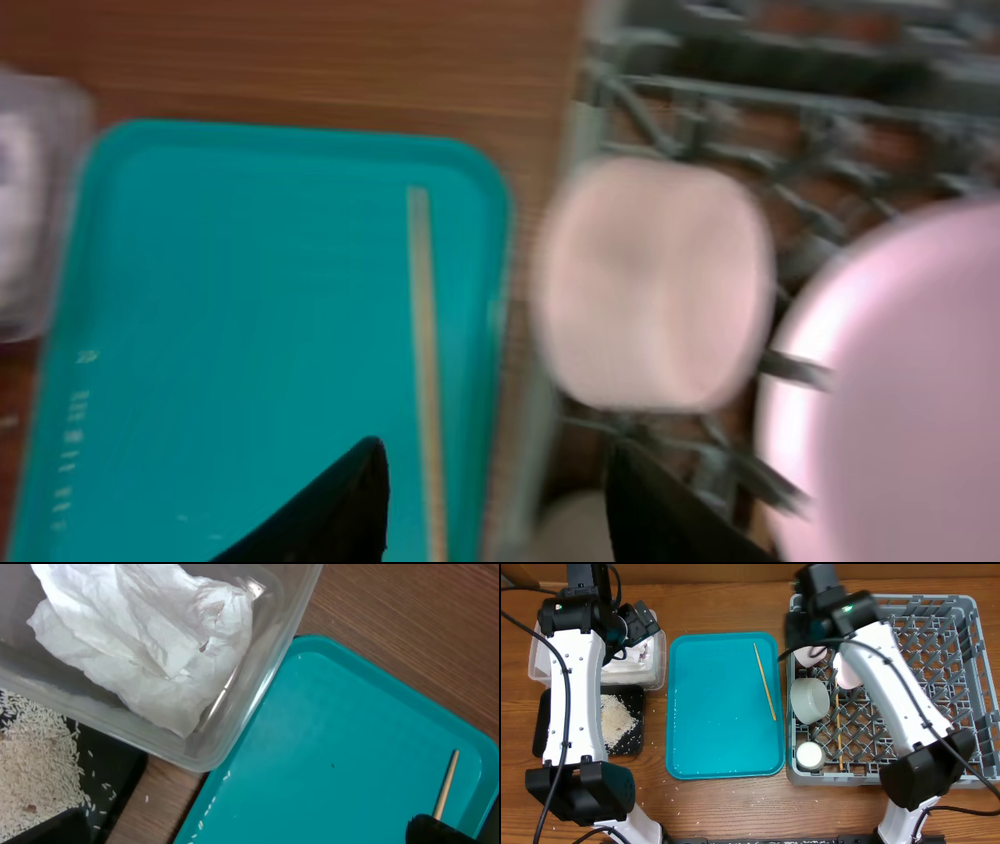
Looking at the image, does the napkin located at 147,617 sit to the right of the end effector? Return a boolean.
false

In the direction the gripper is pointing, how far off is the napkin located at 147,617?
approx. 18.4 cm

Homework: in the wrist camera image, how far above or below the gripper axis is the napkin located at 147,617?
2.5 cm up

